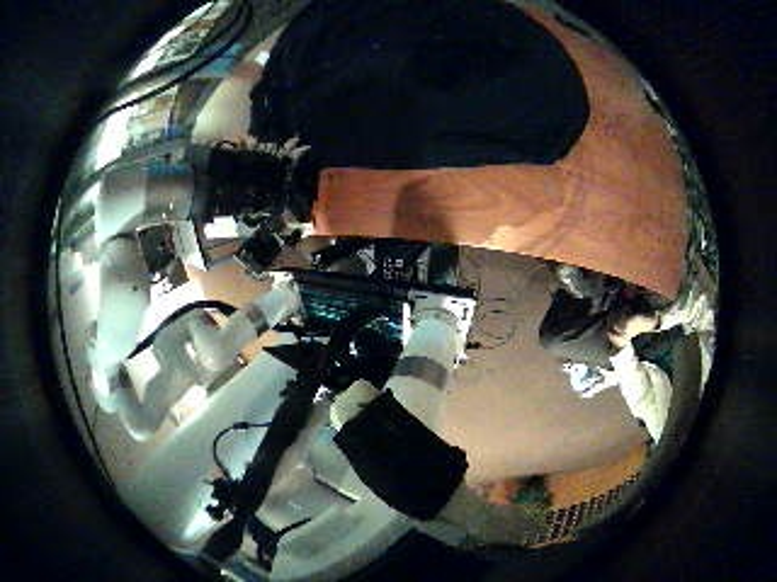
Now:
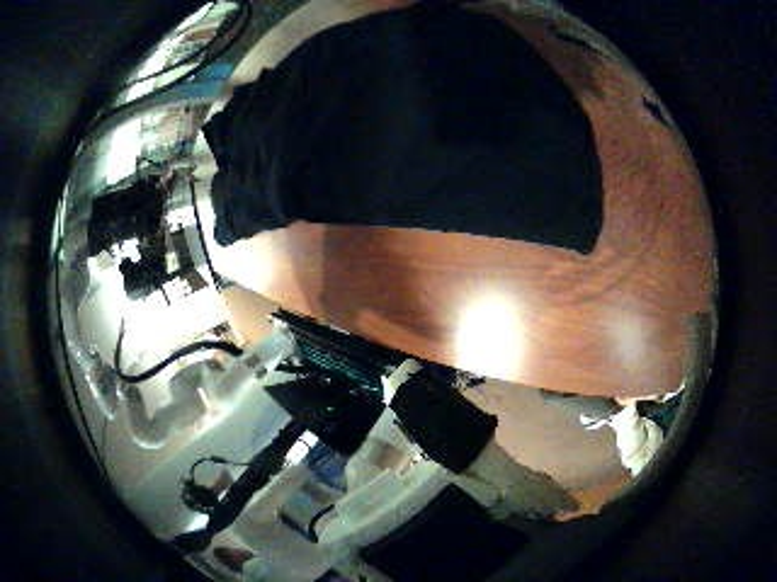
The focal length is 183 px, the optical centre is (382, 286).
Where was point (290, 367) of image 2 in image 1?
[291, 327]
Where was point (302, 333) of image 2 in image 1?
[309, 280]
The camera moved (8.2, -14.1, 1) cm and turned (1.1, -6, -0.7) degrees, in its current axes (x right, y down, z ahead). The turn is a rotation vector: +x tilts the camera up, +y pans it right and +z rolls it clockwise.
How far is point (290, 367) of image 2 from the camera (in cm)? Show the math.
In image 1: (291, 327)
Lens distortion: too large to triangulate
Depth ≈ 57.2 cm
